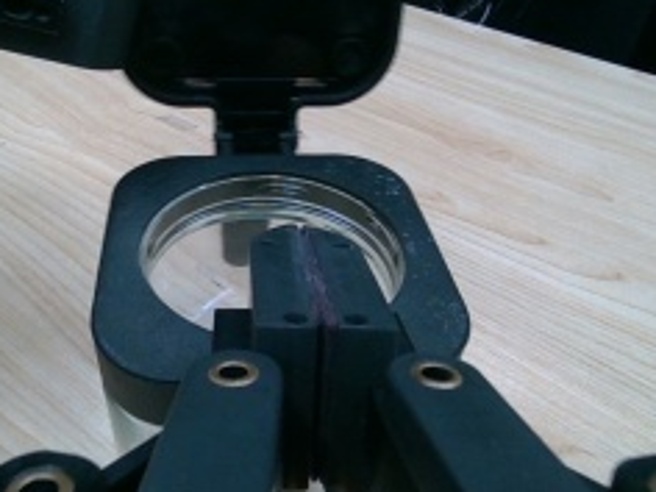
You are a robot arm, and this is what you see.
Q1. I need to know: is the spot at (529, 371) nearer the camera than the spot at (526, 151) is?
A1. Yes.

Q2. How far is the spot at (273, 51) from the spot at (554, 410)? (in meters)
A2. About 0.149 m.

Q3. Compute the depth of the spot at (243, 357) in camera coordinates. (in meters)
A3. About 0.075 m.

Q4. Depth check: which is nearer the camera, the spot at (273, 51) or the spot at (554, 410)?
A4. The spot at (273, 51).

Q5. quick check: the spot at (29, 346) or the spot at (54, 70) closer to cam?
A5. The spot at (29, 346).

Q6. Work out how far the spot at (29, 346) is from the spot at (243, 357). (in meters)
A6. About 0.158 m.

